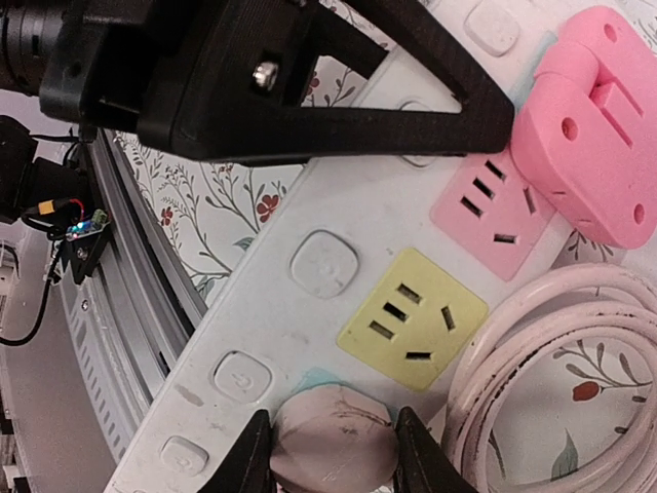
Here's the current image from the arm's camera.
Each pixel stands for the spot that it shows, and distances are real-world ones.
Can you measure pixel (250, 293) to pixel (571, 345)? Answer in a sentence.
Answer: I'd say 111 mm.
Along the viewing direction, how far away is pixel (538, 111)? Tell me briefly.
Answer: 71 mm.
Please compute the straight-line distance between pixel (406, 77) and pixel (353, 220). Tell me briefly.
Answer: Somewhere around 40 mm.
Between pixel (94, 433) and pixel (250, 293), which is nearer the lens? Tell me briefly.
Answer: Pixel (250, 293), I think.
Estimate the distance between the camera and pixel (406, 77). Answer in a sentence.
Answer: Its depth is about 82 mm.
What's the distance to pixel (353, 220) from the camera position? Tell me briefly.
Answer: 86 mm from the camera.
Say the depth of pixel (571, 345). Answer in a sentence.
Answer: It's roughly 102 mm from the lens.
